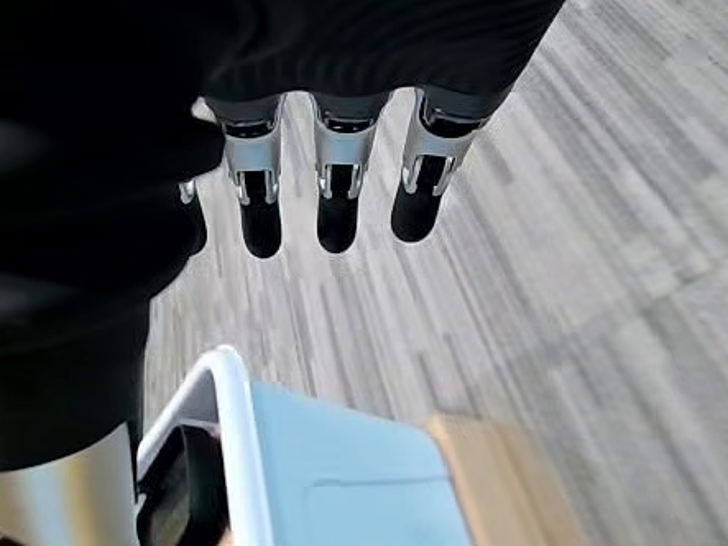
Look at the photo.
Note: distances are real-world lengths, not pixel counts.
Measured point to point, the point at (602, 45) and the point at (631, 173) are 19.2 centimeters apart.
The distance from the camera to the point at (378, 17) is 7.9 centimeters.
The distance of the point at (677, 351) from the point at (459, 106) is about 49.4 centimeters.
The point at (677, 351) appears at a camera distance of 51.3 centimeters.
